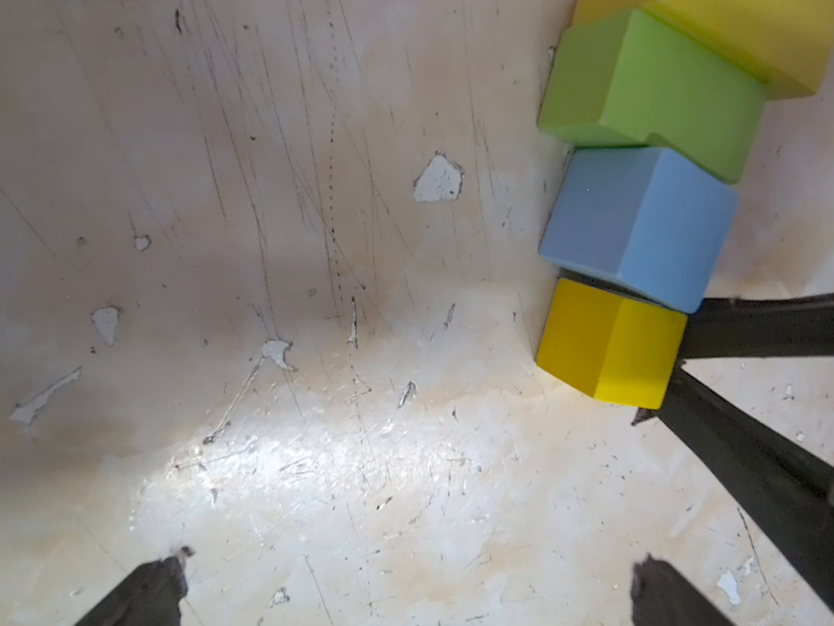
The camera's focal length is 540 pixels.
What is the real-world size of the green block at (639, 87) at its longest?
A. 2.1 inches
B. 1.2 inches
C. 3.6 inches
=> A. 2.1 inches
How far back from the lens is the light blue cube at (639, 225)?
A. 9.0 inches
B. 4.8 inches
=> B. 4.8 inches
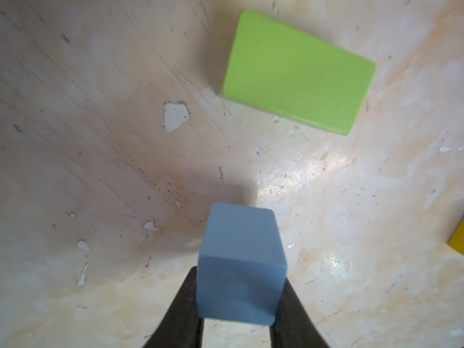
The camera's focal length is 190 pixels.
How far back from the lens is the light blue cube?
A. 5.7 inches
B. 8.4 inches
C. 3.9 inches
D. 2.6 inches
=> D. 2.6 inches
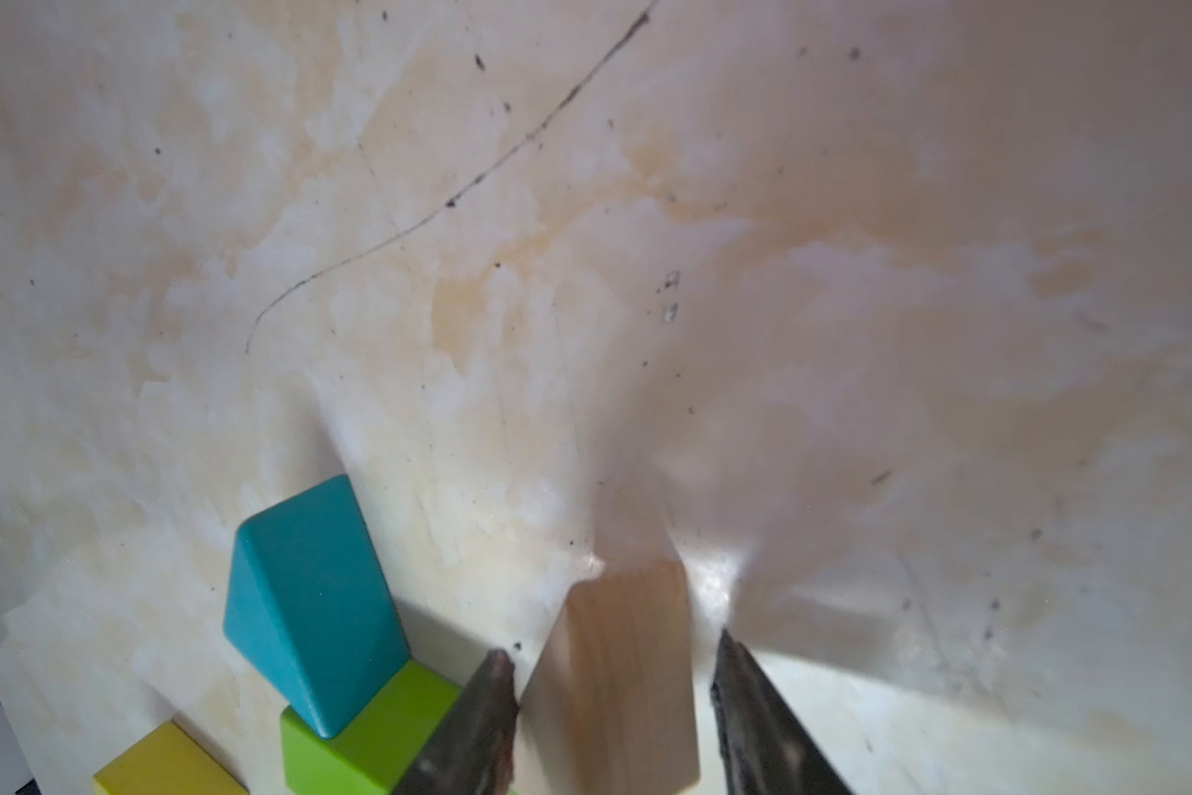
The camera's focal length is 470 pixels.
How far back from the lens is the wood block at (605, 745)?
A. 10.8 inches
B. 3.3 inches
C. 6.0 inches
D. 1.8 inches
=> B. 3.3 inches
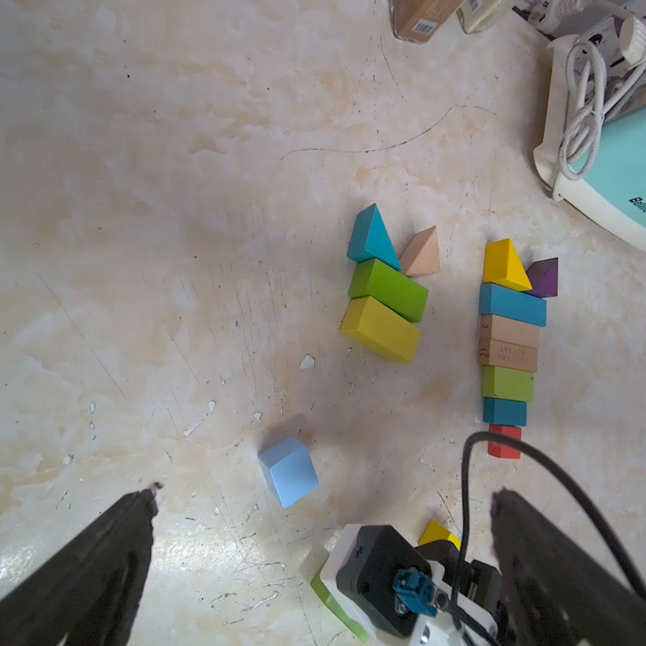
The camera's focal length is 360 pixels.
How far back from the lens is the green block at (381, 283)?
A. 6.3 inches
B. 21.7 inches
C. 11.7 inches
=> C. 11.7 inches
